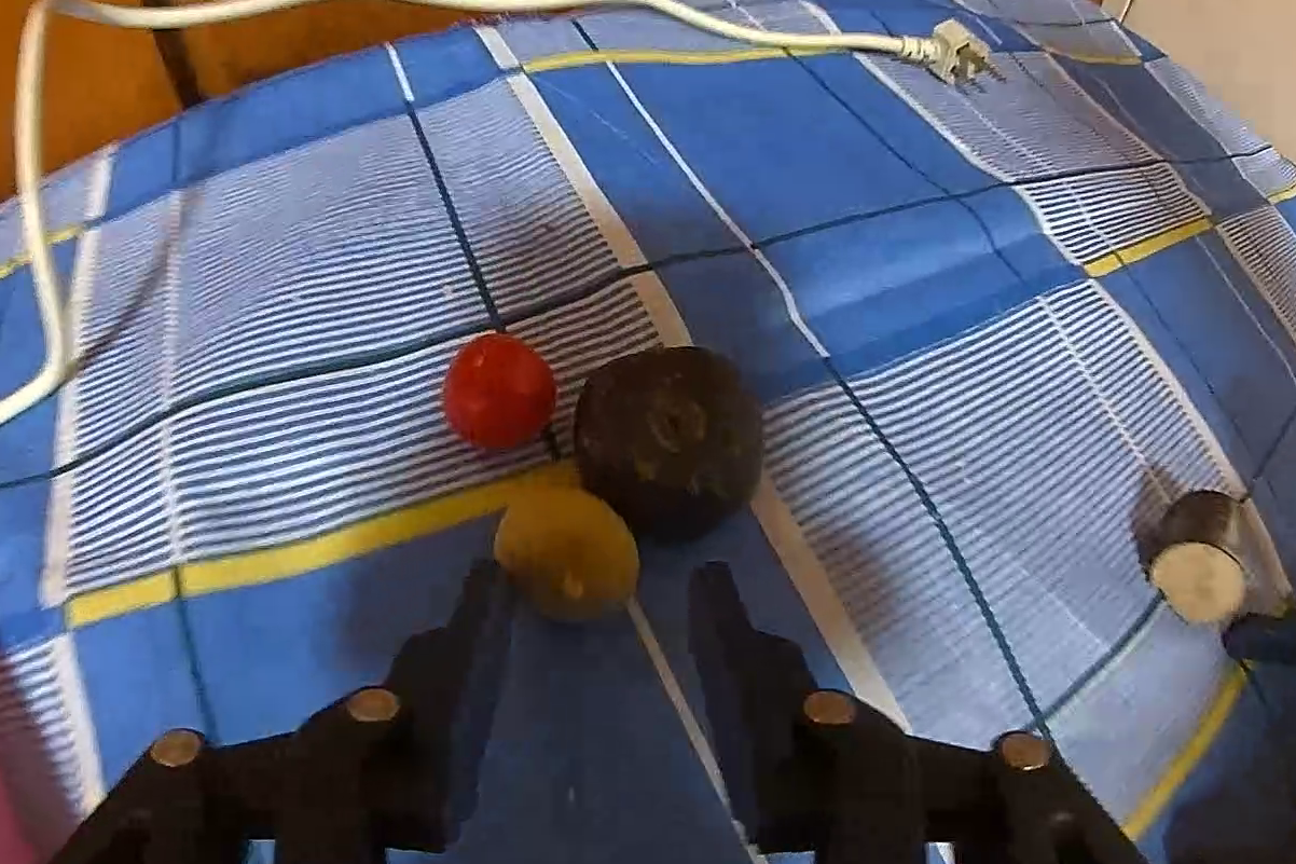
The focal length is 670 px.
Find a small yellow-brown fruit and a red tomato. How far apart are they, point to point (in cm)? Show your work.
Small yellow-brown fruit: pixel (562, 546), depth ≈ 12.2 cm
Red tomato: pixel (496, 395), depth ≈ 14.1 cm
Offset in the image plane ≈ 3.2 cm
Depth offset = 14.1 - 12.2 = 1.9 cm
Total distance = √(offset in the image plane² + depth offset²) = √(3.2² + 1.9²) = 3.7 cm
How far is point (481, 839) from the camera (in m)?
0.108
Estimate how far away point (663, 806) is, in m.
0.114
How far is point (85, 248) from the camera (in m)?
0.183
